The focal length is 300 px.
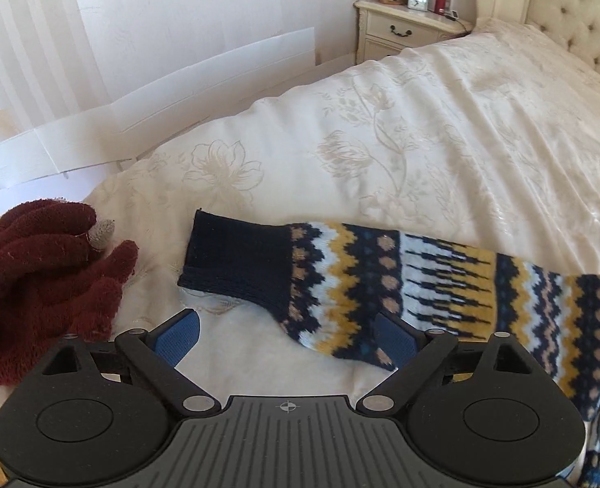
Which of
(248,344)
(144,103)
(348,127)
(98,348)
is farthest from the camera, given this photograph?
(144,103)

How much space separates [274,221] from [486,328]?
17.8cm

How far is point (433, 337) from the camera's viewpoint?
3.67 inches

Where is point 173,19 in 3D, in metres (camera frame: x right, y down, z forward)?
(-0.348, -0.627, 0.620)

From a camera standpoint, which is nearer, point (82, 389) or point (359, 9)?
point (82, 389)

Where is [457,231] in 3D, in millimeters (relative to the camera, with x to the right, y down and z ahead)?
(134, -11, 233)

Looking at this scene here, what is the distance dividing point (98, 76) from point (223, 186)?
2.397 ft

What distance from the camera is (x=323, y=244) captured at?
0.208 m

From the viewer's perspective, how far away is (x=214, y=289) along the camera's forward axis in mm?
182

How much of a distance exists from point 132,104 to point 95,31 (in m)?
0.273

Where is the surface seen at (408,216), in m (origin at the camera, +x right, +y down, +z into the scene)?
(0.090, -0.023, 0.241)

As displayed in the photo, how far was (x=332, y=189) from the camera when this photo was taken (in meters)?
0.252

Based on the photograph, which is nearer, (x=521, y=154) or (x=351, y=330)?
(x=351, y=330)

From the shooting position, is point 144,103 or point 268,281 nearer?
point 268,281

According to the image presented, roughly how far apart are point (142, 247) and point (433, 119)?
319 millimetres

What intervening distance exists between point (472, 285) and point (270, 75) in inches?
43.50

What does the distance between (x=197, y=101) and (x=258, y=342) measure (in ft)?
3.124

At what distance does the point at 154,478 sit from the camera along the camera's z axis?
36mm

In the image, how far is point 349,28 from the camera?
112.1 centimetres

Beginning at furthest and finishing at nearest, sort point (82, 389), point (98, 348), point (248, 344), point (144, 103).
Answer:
point (144, 103), point (248, 344), point (98, 348), point (82, 389)

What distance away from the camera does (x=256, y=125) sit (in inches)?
10.56

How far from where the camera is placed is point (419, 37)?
3.272 ft

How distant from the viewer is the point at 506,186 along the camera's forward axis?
26.7 cm
